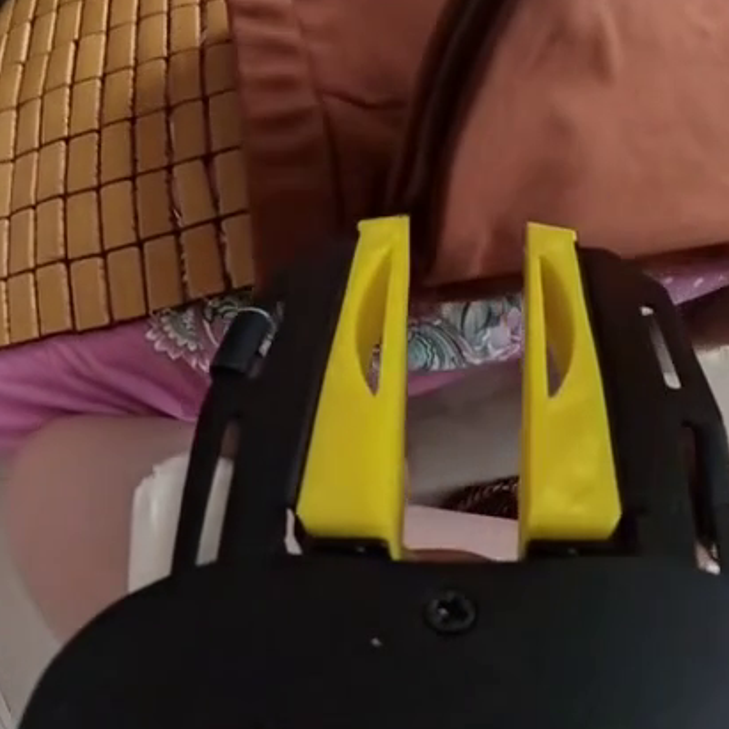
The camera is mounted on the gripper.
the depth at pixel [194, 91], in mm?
Somewhere near 355 mm.
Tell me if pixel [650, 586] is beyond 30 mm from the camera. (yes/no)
yes
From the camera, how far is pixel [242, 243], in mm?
About 342 mm.
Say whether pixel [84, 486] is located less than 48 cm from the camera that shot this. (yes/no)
yes
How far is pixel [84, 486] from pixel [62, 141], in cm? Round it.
That's roughly 28 cm.
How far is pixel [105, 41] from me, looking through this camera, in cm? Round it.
37 cm from the camera.
